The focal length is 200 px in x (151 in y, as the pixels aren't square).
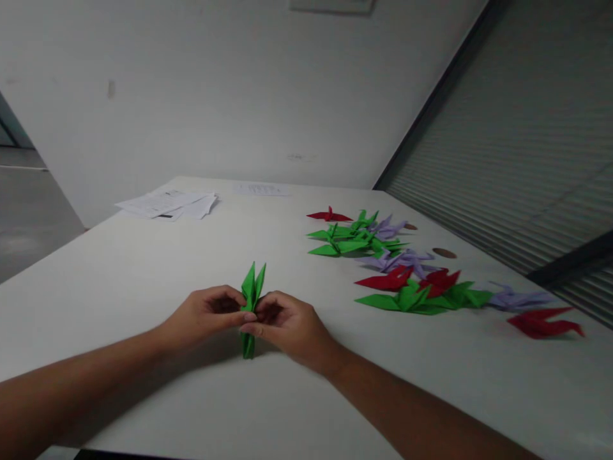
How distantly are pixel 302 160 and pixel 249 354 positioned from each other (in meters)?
1.123

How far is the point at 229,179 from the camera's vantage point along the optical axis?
38.76 inches

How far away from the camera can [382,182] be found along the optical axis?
128.0cm

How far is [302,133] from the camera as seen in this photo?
1.043m

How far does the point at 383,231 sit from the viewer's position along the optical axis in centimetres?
73.5

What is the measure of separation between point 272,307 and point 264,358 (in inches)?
4.24

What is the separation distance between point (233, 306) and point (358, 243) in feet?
1.315

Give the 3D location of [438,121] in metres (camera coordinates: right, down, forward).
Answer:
(0.522, -0.603, 1.056)

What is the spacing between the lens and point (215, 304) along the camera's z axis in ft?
0.940

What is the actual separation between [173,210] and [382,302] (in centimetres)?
67.1

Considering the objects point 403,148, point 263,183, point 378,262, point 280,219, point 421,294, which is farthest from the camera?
point 403,148

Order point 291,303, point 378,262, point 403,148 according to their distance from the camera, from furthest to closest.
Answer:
point 403,148
point 378,262
point 291,303

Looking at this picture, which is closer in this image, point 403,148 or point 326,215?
point 326,215

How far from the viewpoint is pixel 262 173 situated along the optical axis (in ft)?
3.469

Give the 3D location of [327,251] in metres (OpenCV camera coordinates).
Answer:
(0.049, 0.073, 0.576)

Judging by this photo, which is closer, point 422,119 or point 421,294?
point 421,294

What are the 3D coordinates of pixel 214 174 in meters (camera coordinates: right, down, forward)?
(-0.468, -0.385, 0.960)

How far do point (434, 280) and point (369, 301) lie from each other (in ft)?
0.543

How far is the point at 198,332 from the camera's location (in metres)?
0.226

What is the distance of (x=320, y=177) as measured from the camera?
47.54 inches

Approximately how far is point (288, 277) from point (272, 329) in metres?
0.215

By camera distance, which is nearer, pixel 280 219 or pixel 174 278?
pixel 174 278

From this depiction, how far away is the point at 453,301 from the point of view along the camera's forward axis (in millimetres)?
517
